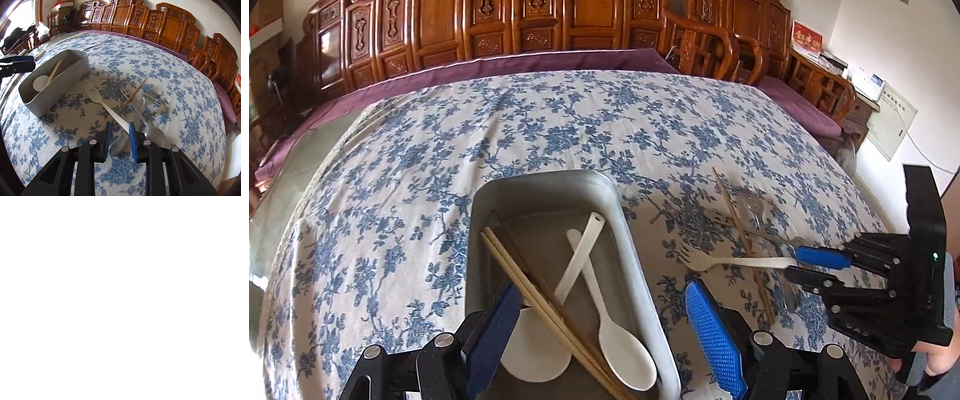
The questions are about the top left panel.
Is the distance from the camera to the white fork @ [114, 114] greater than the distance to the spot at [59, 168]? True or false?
True

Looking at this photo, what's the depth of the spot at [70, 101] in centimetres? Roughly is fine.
Maybe 19 cm.

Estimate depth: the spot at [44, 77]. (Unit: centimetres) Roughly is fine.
Maybe 19 cm.

